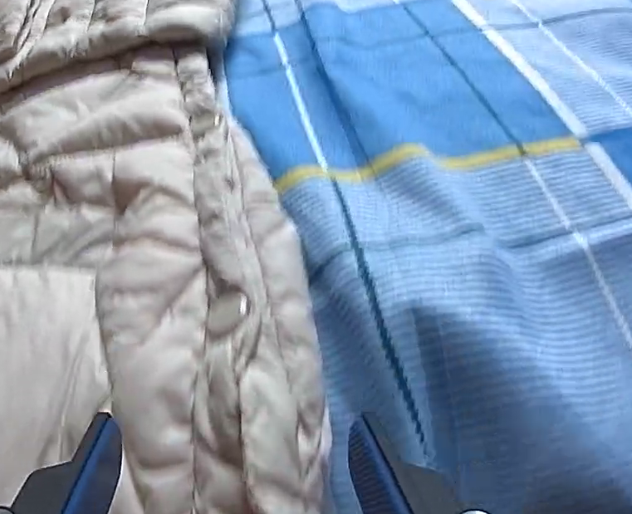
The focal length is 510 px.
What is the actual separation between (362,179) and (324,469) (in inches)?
4.73

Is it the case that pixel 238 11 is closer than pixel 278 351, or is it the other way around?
pixel 278 351

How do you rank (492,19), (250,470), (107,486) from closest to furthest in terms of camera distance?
(107,486), (250,470), (492,19)

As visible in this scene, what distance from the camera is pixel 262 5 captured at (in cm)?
33.7

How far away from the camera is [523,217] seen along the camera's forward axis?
194 millimetres

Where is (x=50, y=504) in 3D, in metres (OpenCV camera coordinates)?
(-0.044, 0.042, 0.071)

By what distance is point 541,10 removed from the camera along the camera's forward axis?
288mm

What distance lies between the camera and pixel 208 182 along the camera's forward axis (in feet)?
0.62

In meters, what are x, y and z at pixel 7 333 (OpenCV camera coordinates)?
(-0.104, 0.025, 0.149)

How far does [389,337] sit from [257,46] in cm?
22.8

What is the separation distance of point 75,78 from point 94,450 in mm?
255

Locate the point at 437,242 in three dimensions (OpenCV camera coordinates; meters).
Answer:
(0.042, -0.006, 0.173)

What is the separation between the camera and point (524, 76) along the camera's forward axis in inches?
9.76

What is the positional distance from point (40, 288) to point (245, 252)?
77 mm

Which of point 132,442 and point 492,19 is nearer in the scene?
point 132,442

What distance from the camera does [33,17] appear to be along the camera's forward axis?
1.042 ft

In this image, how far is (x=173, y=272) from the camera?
0.16m

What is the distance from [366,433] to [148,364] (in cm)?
7.2

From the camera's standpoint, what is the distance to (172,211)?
0.594ft

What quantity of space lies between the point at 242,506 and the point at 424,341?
6.8cm

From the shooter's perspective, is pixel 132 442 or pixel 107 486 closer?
pixel 107 486

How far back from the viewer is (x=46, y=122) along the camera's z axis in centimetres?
24.1

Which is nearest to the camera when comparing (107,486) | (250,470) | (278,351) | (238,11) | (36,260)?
(107,486)
